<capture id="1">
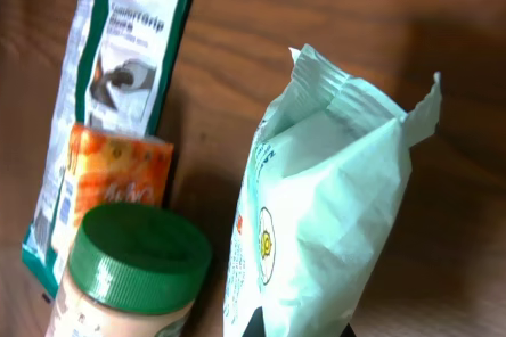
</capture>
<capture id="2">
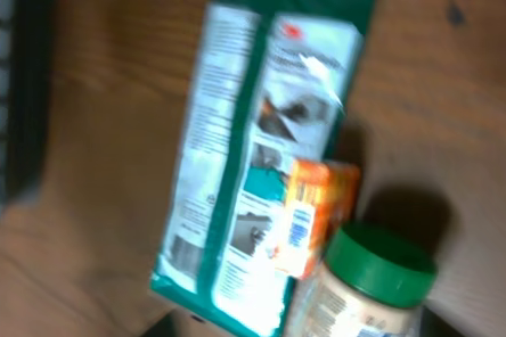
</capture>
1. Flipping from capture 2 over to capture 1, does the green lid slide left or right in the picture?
left
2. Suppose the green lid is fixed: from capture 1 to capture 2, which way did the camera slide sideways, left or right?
left
